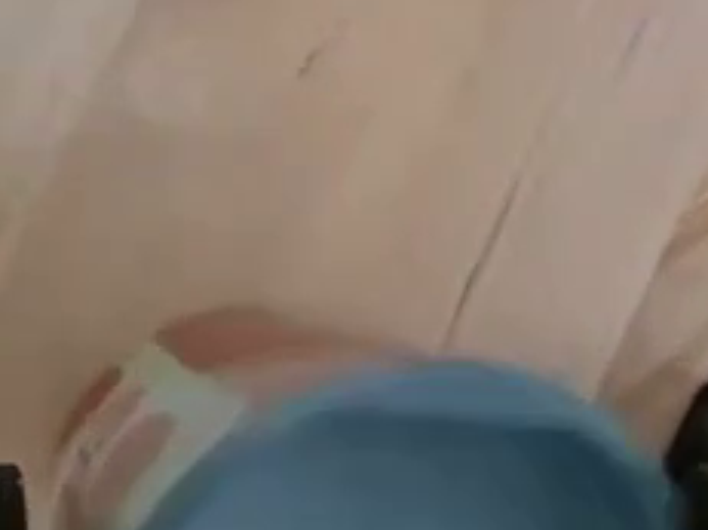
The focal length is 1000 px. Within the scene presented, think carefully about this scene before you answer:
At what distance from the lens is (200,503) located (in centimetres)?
8.5

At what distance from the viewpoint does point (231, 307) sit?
139 mm

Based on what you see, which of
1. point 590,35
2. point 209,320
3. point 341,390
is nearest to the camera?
point 341,390

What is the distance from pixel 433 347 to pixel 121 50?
0.205 feet

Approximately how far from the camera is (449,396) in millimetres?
86

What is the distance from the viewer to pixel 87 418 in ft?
0.421

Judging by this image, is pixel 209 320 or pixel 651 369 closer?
pixel 209 320

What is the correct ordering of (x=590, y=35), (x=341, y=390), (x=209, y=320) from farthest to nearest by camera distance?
1. (x=590, y=35)
2. (x=209, y=320)
3. (x=341, y=390)

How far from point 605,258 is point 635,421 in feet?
0.091

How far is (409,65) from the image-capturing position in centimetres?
14.8

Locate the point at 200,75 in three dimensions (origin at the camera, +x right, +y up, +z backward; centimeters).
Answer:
(-2.1, 2.6, -13.6)

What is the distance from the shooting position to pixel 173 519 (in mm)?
84

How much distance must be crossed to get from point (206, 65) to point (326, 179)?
0.023 m

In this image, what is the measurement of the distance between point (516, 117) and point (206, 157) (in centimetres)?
4.9

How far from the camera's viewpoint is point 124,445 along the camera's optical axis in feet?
0.340

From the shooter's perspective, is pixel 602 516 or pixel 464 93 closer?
pixel 602 516

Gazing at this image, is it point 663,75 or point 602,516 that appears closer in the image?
point 602,516

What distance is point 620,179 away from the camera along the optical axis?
0.533ft

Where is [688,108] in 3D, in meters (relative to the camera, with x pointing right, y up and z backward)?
(0.053, 0.025, -0.167)

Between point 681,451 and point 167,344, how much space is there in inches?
3.54

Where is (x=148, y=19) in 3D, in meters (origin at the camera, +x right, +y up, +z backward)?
(-0.028, 0.033, -0.133)

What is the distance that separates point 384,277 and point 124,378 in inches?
1.65

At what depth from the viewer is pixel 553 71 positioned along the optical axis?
157mm
